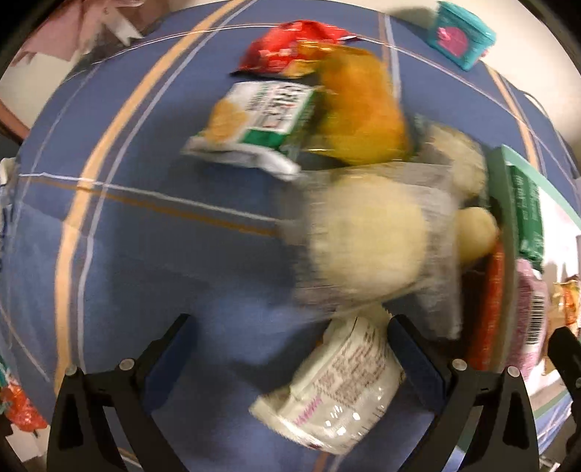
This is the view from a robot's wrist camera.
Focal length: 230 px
Point to a white packet, then give the depth in cm. (x=340, y=397), 7.3 cm
How far does point (x=341, y=188) sit from point (x=360, y=241)? Tell me briefly. The distance separating point (x=360, y=241) and point (x=341, y=188) is roughly 2.2 cm.
How much more distant from the viewpoint is point (x=142, y=94) than point (x=266, y=234)? Tell me briefly. Point (x=142, y=94) is more remote from the camera than point (x=266, y=234) by 3.0 cm.
Locate the blue-clothed desk and estimate the distance from the camera (cm). (x=152, y=238), 11.1 cm
